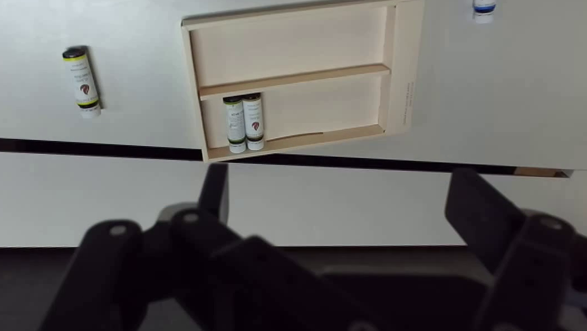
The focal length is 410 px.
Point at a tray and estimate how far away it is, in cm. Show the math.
Location: (404, 56)
Edges: (190, 90), (418, 61)
Apparent span = √((418 − 190)² + (90 − 61)²) = 230 px
Real span ≈ 29.0 cm
Distance from the camera = focal length × real span ÷ apparent span = 410 × 29.0 ÷ 230 = 51.7 cm
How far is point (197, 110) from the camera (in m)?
0.496
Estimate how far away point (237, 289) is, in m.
0.091
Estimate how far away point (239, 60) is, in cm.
50.1
